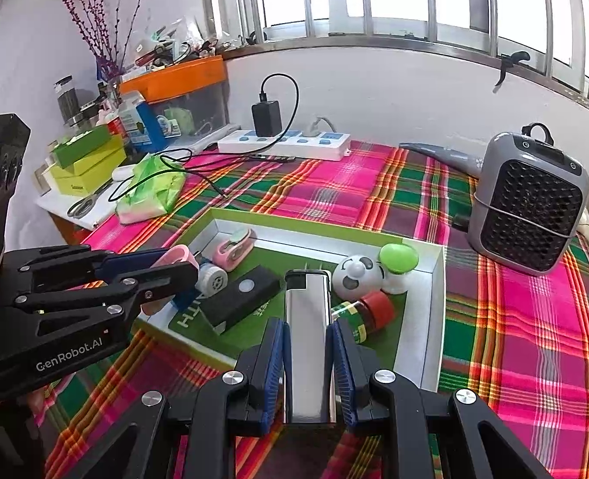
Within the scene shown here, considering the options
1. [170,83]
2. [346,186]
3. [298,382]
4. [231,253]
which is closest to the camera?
[298,382]

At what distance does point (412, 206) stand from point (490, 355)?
196mm

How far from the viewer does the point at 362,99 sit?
0.541 metres

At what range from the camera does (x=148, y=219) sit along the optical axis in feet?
1.163

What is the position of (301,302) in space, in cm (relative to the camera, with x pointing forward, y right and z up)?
(12.3, 0.3, -2.9)

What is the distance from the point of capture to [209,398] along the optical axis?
0.213ft

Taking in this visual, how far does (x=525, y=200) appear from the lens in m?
0.169

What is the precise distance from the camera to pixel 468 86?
1.339 ft

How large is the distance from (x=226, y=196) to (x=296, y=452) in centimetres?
32.2

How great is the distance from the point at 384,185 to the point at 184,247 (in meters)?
0.286

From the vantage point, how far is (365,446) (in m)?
0.125

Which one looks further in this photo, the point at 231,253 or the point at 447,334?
the point at 231,253

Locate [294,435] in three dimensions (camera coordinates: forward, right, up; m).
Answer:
(0.137, -0.001, -0.123)

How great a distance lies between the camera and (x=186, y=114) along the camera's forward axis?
22.54 inches

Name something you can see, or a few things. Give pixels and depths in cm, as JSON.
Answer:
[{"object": "black box", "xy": [241, 296], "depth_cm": 20.1}, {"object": "silver metal case", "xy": [307, 323], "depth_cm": 11.6}]

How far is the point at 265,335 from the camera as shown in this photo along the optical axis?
0.100m

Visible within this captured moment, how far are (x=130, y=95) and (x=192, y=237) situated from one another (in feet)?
1.770
